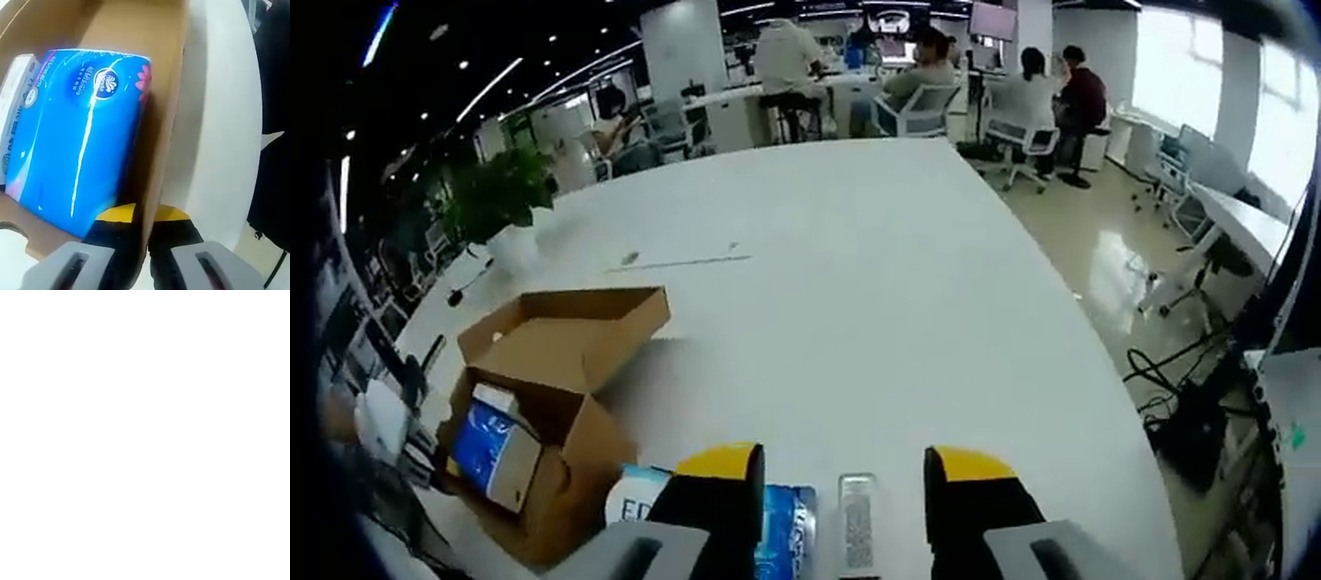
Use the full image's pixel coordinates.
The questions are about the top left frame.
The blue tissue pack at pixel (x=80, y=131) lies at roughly 9 cm from the camera.
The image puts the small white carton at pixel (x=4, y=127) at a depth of 9 cm.
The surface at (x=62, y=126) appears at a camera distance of 9 cm.
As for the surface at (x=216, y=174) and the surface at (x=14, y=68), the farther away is the surface at (x=216, y=174).
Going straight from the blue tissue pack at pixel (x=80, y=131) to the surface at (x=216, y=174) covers 13 cm.
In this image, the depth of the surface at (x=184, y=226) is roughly 7 cm.
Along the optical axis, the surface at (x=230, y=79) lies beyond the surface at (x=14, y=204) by 6 cm.
